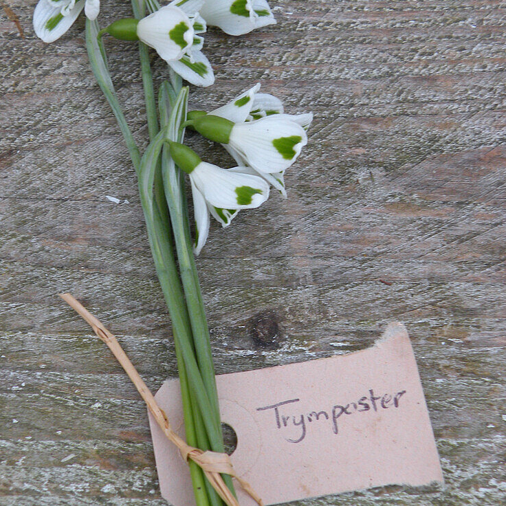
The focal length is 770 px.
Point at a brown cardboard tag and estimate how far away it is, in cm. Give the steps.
Location: (316, 427)
Edge pixels: (155, 454), (425, 408)
Span in the image = √((425 - 155)² + (454 - 408)²) = 274 px
Real span ≈ 8.4 cm
Depth = focal length · real span / span in the image = 770 · 8.4 / 274 = 23.6 cm
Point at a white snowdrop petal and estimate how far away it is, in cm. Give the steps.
Location: (269, 142)
Edge pixels: (228, 143), (306, 141)
Span in the image = √((306 - 228)² + (143 - 141)²) = 78 px
Real span ≈ 2.2 cm
Depth = focal length · real span / span in the image = 770 · 2.2 / 78 = 21.7 cm
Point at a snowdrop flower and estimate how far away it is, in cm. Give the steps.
Location: (256, 133)
Edge pixels: (189, 112), (300, 151)
Span in the image = √((300 - 189)² + (151 - 112)²) = 118 px
Real span ≈ 3.3 cm
Depth = focal length · real span / span in the image = 770 · 3.3 / 118 = 21.5 cm
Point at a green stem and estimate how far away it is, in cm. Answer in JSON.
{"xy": [135, 159], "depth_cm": 23.2}
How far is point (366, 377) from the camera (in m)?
0.24
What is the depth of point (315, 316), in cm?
24.1
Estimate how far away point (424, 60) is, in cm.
25.0
